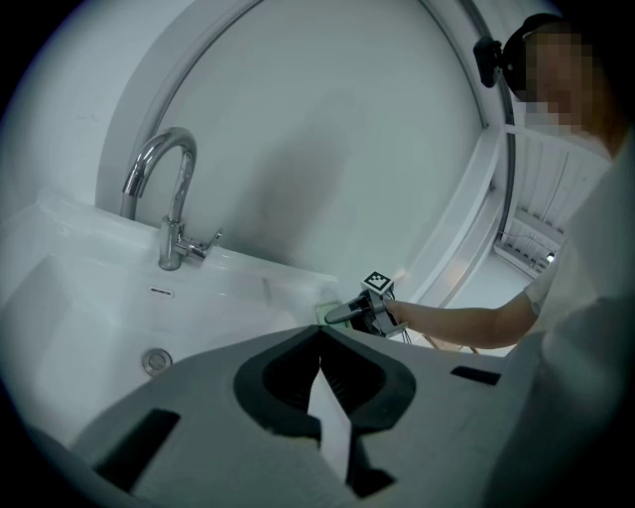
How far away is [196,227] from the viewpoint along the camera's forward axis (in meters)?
0.401

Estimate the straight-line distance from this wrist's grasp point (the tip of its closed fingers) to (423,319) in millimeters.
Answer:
306

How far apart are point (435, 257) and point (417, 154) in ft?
2.540

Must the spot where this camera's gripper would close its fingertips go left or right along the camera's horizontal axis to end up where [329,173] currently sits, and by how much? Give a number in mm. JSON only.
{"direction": "right", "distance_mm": 34}

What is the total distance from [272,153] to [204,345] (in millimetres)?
556

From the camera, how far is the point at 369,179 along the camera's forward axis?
1.862 feet

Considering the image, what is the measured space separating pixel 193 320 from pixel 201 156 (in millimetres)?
436

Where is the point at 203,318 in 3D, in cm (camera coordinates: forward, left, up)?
(27.0, 25.4, -14.6)

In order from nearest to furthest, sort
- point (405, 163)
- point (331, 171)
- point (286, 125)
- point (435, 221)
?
point (286, 125) → point (331, 171) → point (405, 163) → point (435, 221)

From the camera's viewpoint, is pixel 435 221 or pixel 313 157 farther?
pixel 435 221

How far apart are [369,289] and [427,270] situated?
98.9 centimetres

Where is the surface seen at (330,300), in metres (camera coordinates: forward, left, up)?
(0.520, -0.046, -0.168)

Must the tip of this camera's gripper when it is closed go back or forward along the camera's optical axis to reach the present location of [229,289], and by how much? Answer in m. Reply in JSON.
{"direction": "forward", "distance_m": 0.201}

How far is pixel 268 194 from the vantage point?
1.487 feet

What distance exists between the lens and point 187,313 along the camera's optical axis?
246 millimetres

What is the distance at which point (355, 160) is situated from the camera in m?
0.506

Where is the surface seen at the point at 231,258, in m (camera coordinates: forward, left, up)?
(0.357, 0.224, -0.014)

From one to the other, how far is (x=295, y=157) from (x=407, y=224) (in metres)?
0.742

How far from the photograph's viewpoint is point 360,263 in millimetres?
815

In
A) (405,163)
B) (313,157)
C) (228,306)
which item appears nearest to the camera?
(228,306)

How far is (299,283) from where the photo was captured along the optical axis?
48.4cm

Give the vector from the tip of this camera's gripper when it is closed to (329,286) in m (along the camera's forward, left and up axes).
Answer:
(0.458, -0.037, -0.074)

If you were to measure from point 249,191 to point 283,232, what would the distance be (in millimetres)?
184

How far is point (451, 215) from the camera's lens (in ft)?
3.029

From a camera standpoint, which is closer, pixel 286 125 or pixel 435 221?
pixel 286 125

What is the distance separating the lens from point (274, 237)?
53.2cm
